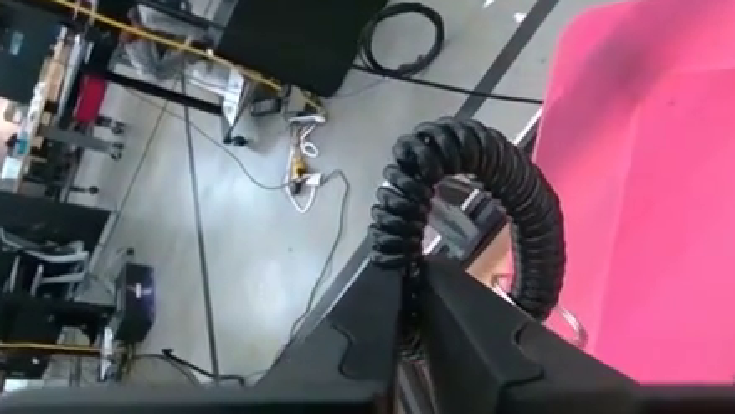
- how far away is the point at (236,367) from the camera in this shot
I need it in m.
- 2.571 m.
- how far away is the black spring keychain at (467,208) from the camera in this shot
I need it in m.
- 0.366 m.
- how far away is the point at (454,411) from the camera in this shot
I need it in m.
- 0.080 m.
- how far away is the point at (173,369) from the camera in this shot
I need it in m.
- 2.430 m.
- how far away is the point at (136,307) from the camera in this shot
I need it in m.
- 3.797 m.
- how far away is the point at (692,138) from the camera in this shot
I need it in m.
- 0.273 m.
